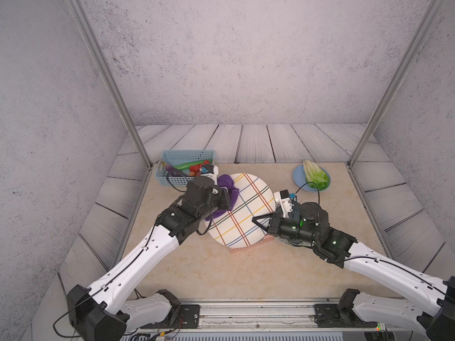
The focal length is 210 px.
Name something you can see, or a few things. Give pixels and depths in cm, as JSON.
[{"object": "purple eggplant", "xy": [173, 171], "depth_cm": 117.3}]
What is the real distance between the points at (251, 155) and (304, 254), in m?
0.60
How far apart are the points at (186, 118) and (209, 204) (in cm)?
63.9
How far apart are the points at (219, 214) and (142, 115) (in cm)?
66.3
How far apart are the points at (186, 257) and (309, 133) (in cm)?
84.6
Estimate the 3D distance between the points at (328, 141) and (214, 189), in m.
0.85
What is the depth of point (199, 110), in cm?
102.5
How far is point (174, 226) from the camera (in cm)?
50.2
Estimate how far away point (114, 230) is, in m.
0.94
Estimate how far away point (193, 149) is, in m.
1.19
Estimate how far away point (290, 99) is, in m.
0.98
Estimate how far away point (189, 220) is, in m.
0.51
